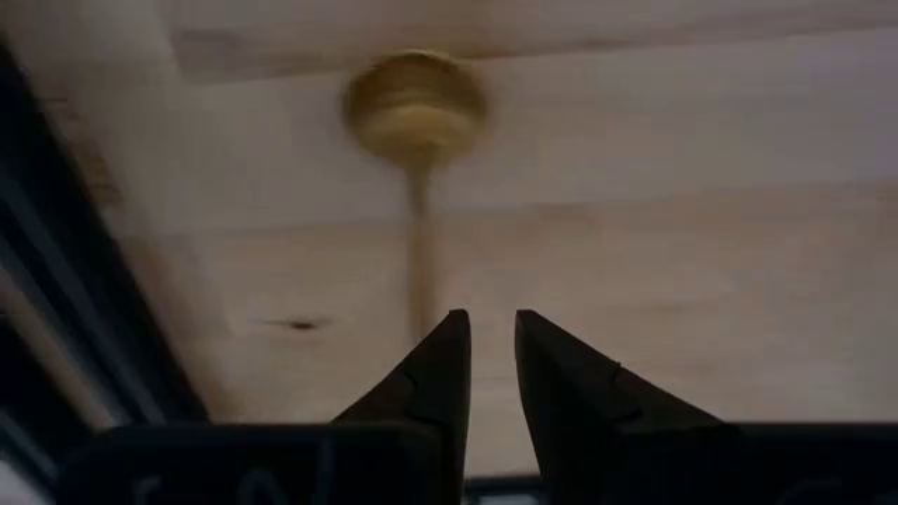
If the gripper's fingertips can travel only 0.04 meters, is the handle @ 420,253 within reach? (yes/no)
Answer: no
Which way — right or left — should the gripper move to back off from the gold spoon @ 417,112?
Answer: right
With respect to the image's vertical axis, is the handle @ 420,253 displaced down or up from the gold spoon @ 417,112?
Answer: down
